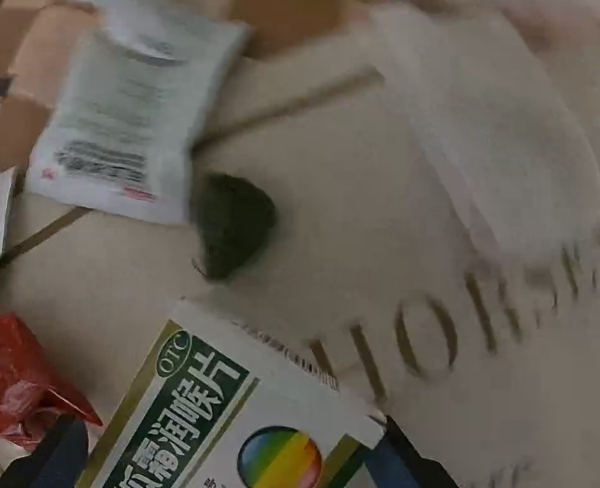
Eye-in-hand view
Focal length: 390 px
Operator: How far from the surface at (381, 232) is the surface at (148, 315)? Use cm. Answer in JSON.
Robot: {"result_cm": 9.9}
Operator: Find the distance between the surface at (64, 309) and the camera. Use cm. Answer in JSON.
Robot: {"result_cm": 14.8}
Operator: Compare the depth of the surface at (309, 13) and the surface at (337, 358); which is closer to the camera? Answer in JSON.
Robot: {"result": "surface at (337, 358)"}
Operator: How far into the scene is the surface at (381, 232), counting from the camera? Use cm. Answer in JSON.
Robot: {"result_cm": 15.2}
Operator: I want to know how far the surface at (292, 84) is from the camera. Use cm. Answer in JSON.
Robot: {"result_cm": 16.2}
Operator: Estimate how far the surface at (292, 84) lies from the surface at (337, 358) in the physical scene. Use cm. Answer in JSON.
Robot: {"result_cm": 11.6}
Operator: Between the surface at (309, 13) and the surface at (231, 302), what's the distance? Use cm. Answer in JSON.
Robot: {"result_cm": 14.1}
